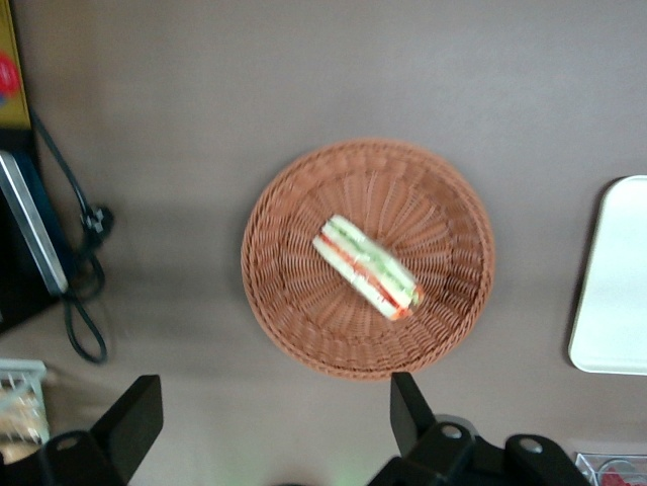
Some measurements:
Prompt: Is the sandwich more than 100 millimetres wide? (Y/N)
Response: N.

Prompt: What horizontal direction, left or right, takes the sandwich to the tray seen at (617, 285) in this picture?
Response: Right.

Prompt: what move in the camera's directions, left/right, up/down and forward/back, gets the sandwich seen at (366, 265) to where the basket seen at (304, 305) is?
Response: 71 millimetres to the left, 56 millimetres down, 96 millimetres forward.

